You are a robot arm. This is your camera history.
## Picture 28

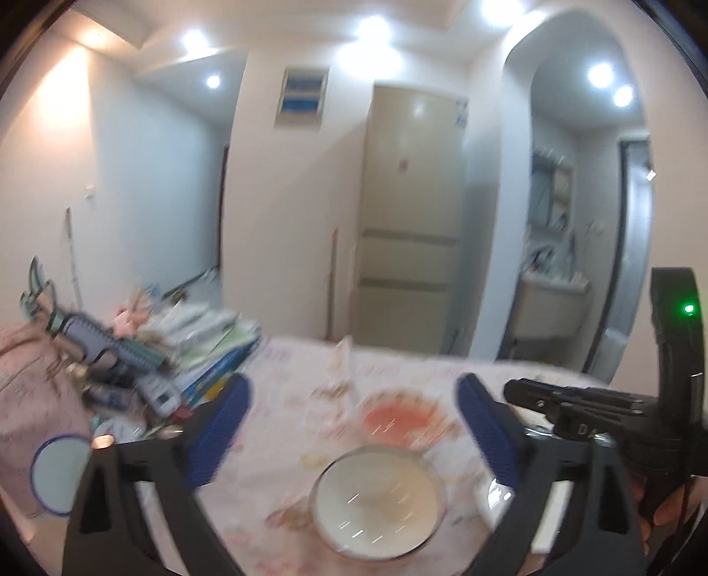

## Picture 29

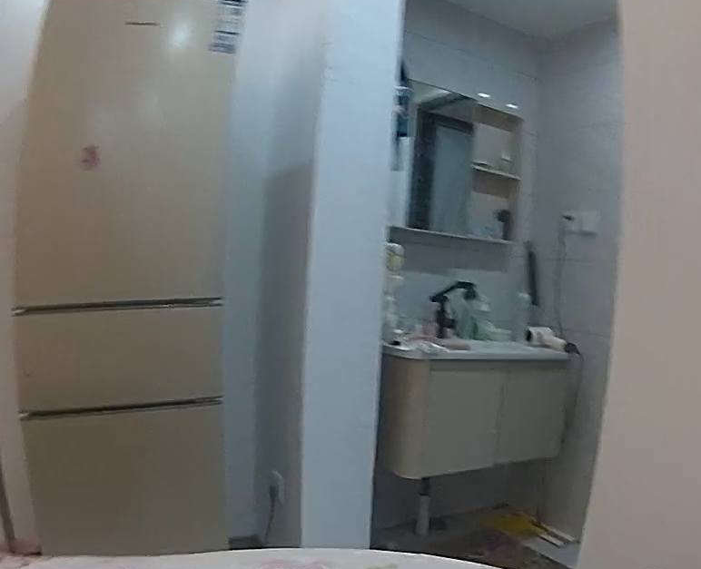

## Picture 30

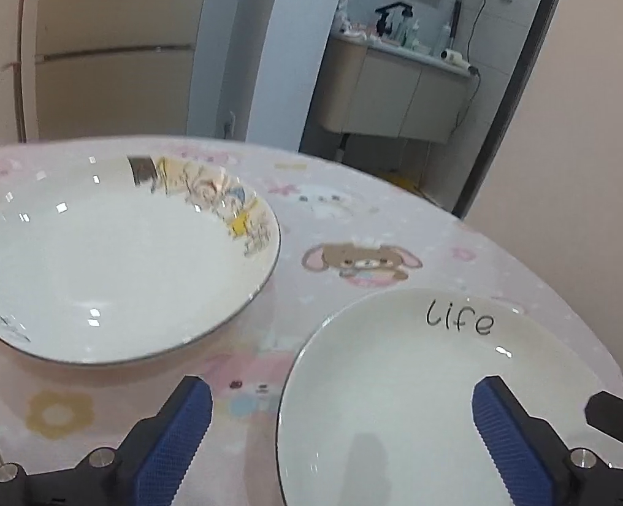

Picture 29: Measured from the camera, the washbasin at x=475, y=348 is 182 centimeters away.
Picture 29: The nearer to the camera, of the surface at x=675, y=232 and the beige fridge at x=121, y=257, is the surface at x=675, y=232.
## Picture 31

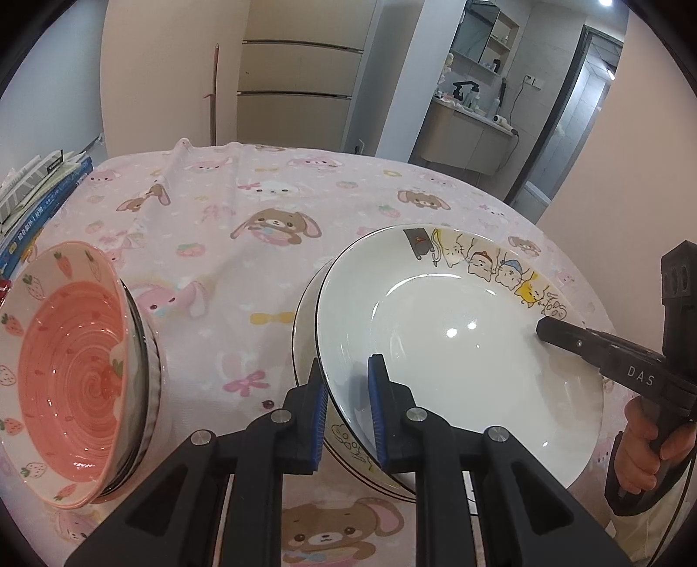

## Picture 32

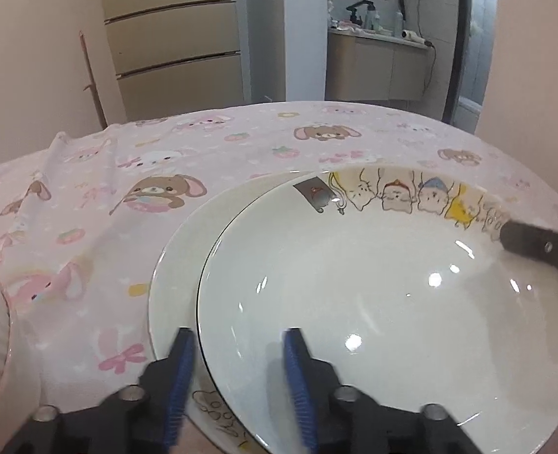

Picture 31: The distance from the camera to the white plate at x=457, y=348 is 16 centimeters.
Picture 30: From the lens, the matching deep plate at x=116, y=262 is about 22 centimeters away.
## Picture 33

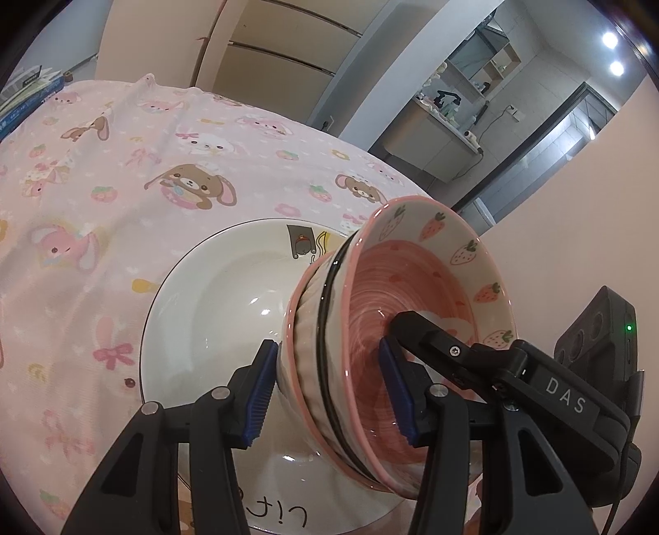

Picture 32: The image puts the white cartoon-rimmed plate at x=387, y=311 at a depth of 16 centimeters.
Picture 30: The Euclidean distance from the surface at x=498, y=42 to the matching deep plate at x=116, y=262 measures 201 centimeters.
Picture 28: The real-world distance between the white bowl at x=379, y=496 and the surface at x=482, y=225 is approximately 163 centimeters.
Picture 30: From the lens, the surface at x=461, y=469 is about 15 centimeters away.
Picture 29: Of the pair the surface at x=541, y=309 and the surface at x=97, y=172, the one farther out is the surface at x=541, y=309.
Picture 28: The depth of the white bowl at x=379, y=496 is 21 centimeters.
